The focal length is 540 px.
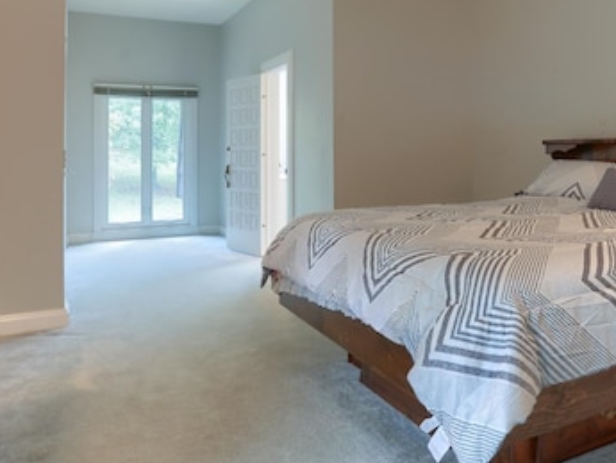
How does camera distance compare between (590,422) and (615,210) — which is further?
(615,210)

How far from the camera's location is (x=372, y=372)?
7.86 ft

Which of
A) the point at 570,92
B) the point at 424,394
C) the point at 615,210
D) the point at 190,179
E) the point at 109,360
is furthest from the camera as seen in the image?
the point at 190,179

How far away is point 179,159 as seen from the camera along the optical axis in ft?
24.6

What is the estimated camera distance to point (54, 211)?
3.57 meters

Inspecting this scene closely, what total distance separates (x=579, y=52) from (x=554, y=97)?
0.36 metres

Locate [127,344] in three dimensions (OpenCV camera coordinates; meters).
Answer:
(-0.94, 0.59, 3.21)

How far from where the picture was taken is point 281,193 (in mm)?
5913

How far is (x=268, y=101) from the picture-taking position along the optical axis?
18.7ft

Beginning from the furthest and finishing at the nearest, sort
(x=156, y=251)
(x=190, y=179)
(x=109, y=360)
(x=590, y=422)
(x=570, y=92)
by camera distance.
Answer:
(x=190, y=179) > (x=156, y=251) > (x=570, y=92) > (x=109, y=360) > (x=590, y=422)

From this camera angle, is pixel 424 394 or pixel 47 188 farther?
pixel 47 188

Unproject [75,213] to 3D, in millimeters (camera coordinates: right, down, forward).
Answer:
(-2715, -256, 7043)

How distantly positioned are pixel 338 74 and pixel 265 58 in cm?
177

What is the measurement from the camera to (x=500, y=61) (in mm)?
4164

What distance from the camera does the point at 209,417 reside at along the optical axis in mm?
2294

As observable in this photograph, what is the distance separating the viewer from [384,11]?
13.7 ft

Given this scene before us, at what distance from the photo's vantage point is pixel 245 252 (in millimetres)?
6082

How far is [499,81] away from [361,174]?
138 centimetres

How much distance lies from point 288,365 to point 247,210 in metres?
3.43

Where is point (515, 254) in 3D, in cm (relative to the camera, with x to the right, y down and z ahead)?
(62, 7, 157)

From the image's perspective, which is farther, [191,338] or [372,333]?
[191,338]

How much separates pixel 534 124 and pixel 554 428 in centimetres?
290

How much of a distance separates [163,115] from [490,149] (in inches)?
179
